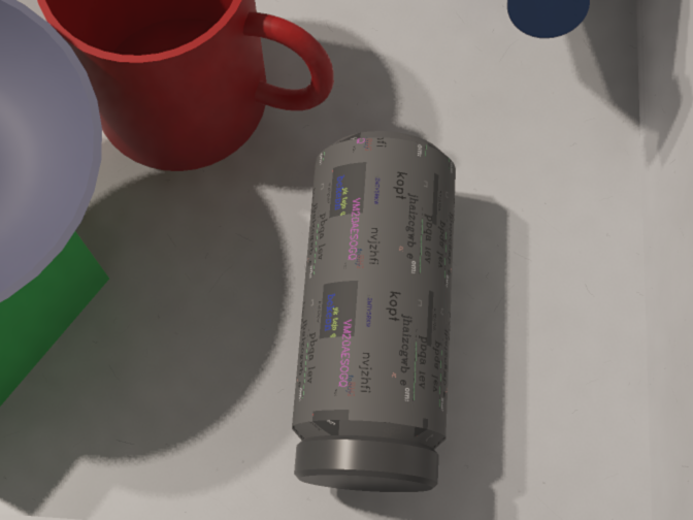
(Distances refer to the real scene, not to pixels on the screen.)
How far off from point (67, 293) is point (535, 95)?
0.243m

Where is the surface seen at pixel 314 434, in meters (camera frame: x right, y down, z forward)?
(-0.013, 0.068, 0.380)

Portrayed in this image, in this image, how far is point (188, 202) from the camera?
0.463 meters

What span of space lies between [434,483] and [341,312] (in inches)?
3.01

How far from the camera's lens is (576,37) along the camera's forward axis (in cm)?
49.4

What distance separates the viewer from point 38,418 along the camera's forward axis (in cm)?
43.0

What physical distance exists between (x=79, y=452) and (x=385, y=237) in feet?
0.539

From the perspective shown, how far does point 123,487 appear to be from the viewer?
16.54 inches

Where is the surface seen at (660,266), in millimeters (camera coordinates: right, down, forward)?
(139, 3, 430)

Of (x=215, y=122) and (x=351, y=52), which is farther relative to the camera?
(x=351, y=52)

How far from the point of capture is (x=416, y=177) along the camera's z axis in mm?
403

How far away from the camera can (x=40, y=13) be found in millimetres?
496

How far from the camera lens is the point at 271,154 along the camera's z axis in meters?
0.472

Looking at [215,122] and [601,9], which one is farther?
[601,9]

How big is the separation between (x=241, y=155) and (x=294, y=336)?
0.094m

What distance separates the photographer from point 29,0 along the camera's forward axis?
19.64 inches

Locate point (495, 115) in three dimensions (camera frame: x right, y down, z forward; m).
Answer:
(0.073, -0.071, 0.480)

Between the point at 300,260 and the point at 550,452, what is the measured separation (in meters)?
0.142

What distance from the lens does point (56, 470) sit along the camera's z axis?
42.2cm

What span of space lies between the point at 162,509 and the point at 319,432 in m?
0.088
